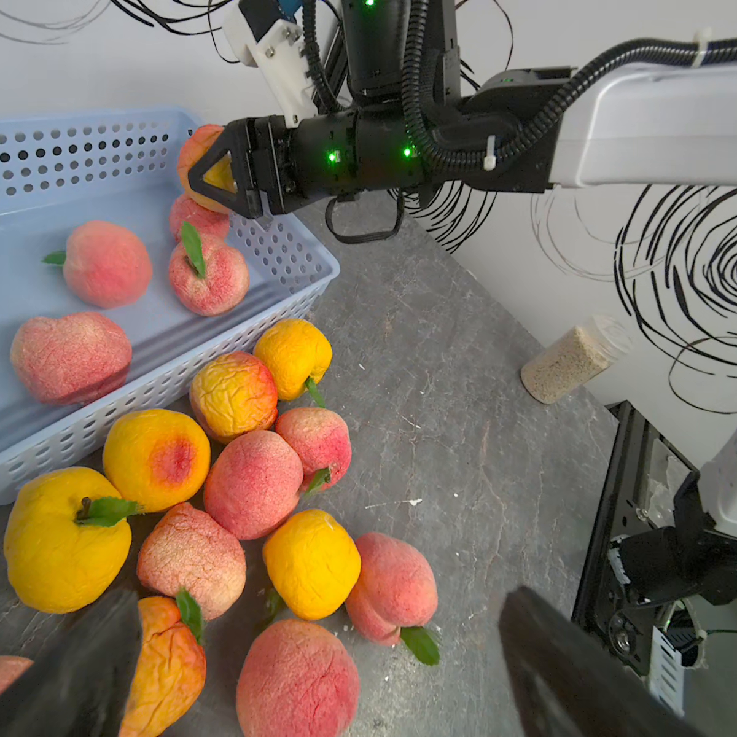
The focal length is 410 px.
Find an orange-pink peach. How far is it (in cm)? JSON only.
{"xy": [189, 556], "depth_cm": 25.1}
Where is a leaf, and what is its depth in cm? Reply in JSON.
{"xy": [418, 638], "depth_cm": 27.3}
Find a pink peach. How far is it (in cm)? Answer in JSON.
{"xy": [70, 354], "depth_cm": 28.1}
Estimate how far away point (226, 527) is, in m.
0.287
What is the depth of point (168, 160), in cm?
48.2
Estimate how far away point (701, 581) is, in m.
0.399
